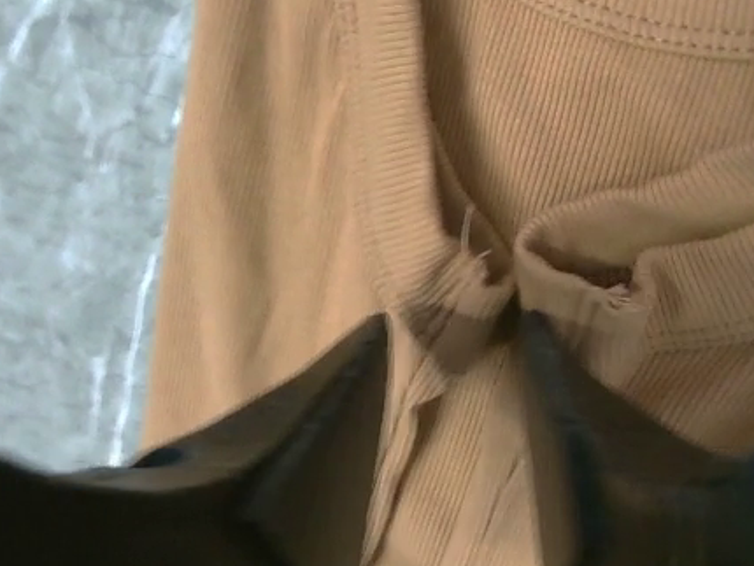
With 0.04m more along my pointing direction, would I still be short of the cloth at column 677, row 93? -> no
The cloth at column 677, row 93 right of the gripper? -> yes
